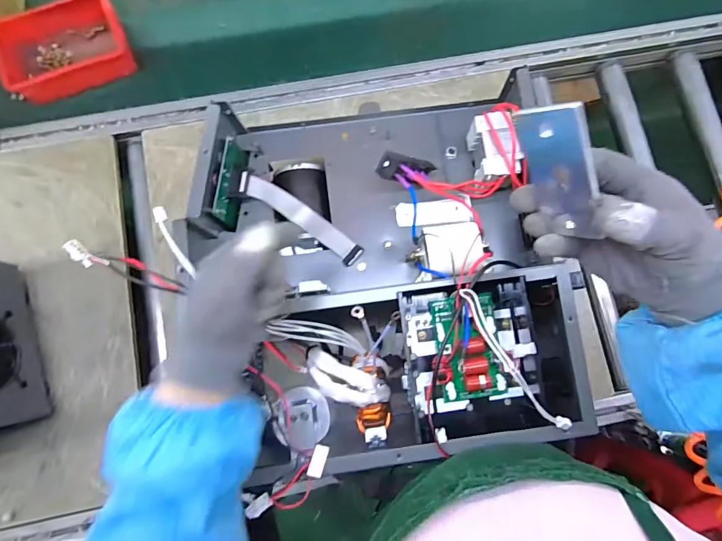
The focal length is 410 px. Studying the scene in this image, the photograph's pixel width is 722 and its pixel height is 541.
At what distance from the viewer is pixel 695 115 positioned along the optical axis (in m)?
0.754

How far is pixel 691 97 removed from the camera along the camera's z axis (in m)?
0.749

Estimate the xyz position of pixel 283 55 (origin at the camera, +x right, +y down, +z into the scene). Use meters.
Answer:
(-0.139, -0.396, 0.773)

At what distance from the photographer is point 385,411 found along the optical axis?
50.1 cm

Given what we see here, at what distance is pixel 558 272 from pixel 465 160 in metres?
0.200

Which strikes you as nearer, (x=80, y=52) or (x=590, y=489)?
(x=590, y=489)

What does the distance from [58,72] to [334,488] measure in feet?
2.707

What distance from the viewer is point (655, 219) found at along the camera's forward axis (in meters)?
0.232

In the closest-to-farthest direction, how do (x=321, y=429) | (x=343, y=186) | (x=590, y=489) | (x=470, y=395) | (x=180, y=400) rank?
(x=590, y=489) → (x=180, y=400) → (x=470, y=395) → (x=321, y=429) → (x=343, y=186)

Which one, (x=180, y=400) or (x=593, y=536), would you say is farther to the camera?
(x=180, y=400)

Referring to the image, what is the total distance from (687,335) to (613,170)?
0.395ft

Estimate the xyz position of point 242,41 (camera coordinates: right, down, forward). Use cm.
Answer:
(-20.8, -41.1, 75.8)

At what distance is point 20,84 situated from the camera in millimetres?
747

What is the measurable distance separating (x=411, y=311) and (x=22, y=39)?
833 millimetres

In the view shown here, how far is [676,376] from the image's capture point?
0.877 feet

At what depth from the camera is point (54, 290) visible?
69.8cm

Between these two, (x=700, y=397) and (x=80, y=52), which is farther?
(x=80, y=52)

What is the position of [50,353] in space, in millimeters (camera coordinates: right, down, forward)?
(-484, 130, 691)

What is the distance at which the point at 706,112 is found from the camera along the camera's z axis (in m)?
0.738

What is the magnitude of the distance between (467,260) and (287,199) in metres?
0.238

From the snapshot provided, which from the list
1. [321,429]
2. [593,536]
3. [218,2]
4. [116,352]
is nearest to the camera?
[593,536]

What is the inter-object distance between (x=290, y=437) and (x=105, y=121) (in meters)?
0.655

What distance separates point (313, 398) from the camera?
51.1 centimetres
